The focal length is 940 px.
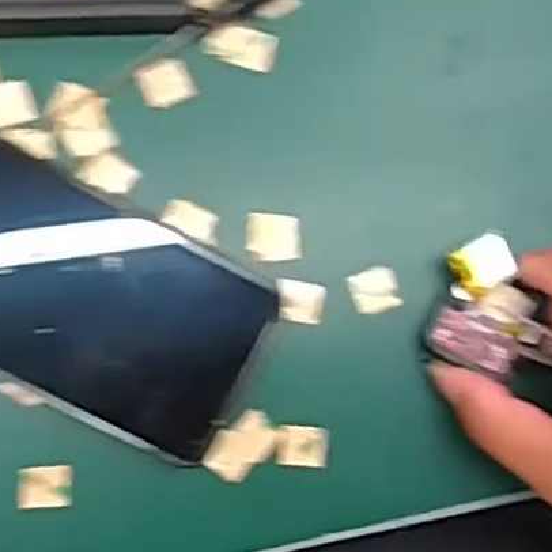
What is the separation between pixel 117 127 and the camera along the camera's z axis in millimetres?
366

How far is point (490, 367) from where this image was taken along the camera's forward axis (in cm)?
36.6

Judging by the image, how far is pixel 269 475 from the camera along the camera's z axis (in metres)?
0.368

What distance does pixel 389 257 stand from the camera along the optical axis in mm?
377

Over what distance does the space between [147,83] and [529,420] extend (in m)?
0.193

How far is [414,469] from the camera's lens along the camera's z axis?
366 mm

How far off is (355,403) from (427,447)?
0.109ft

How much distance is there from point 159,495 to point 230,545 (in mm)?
34

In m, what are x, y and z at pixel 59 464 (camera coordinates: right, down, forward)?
(-0.081, 0.071, 0.359)

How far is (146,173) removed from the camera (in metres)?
0.367

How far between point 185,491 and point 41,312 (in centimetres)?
8.8

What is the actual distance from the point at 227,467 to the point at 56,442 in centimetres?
6.5

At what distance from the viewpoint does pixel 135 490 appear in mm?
362

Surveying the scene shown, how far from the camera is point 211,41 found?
370 millimetres

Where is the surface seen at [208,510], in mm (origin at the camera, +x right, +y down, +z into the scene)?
(-26, 91, 366)

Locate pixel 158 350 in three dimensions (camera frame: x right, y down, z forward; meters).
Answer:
(-0.043, 0.027, 0.348)

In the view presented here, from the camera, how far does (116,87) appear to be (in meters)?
0.367

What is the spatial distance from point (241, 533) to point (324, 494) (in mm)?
36
